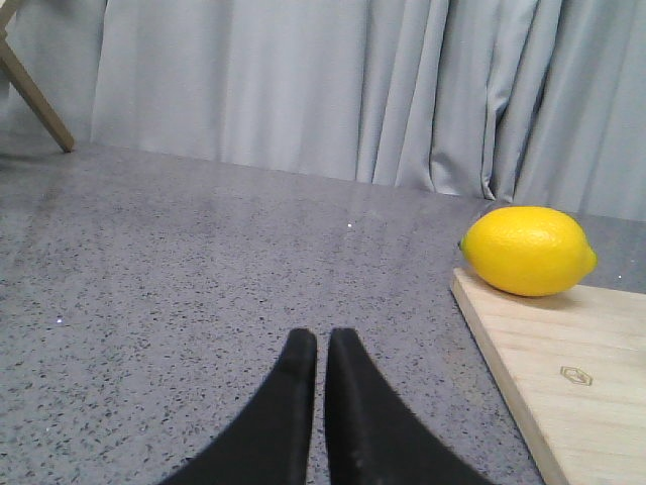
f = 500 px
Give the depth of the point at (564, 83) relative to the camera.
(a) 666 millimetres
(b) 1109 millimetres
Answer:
a
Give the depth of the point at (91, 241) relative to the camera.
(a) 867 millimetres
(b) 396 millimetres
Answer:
b
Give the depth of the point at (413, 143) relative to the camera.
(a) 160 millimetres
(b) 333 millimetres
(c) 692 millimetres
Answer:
c
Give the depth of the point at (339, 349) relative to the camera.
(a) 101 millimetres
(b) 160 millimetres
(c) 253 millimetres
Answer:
a
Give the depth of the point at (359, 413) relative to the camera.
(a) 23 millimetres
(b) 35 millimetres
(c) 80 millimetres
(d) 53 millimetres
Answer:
c
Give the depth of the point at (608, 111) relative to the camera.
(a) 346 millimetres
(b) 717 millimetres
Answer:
b
